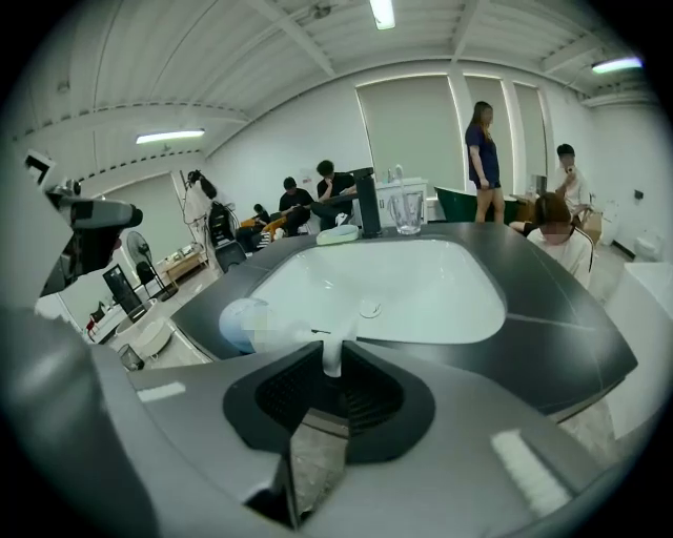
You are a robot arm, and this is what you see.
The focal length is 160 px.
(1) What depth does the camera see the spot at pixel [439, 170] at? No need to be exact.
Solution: 208 cm
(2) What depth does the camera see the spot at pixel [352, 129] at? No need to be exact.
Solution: 214 cm
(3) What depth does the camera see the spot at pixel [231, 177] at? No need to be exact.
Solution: 319 cm
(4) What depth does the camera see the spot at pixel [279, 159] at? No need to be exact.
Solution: 270 cm
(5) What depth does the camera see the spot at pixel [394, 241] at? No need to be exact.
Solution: 39 cm
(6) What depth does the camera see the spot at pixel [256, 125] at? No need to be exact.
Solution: 243 cm
